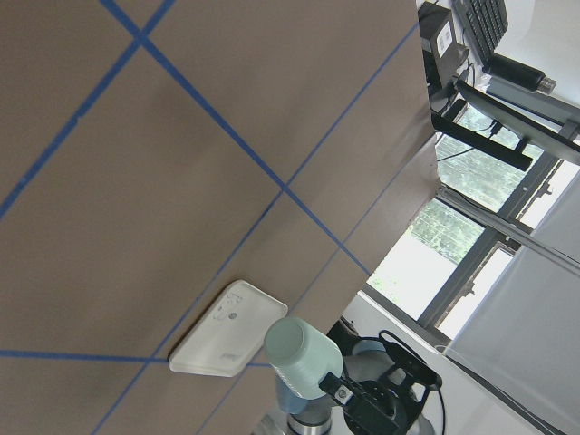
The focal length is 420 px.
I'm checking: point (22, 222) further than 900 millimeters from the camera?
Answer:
no
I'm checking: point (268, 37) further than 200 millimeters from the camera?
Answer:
yes
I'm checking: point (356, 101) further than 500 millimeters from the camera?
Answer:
yes
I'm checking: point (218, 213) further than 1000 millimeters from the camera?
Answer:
no
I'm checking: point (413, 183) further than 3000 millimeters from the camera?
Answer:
no
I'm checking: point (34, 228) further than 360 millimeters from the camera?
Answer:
yes
